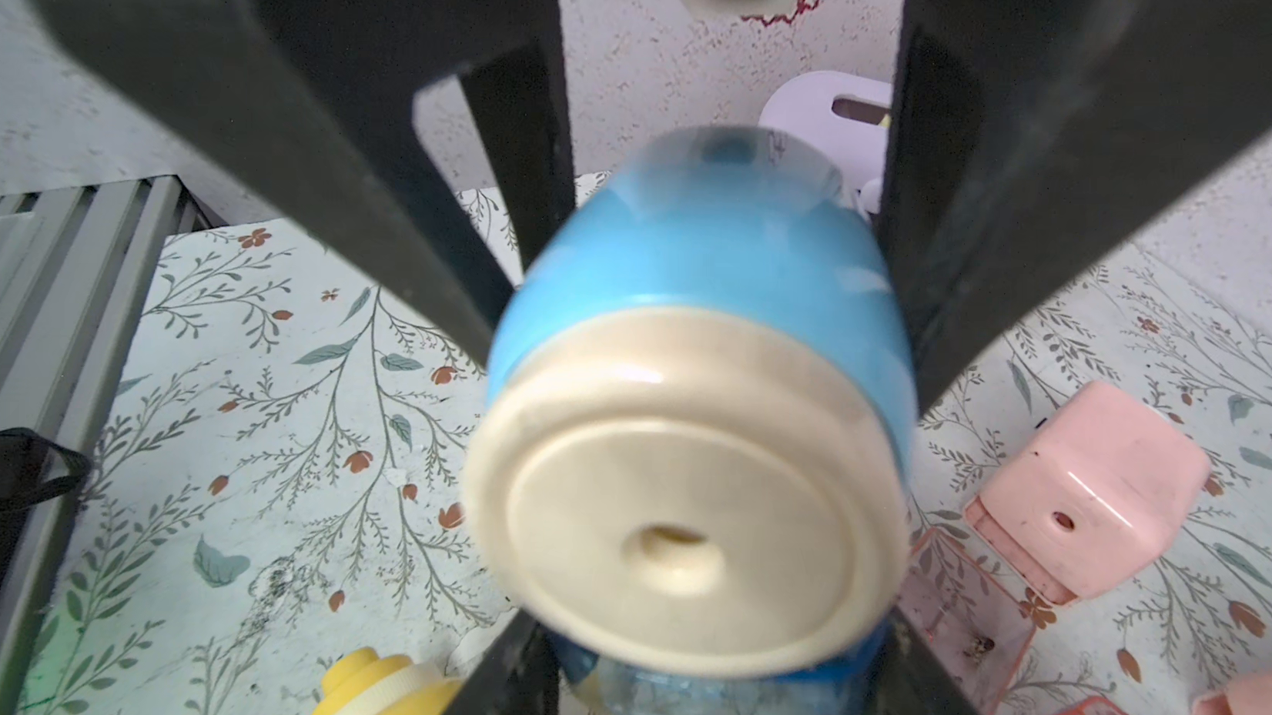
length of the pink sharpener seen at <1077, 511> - 9.0 cm
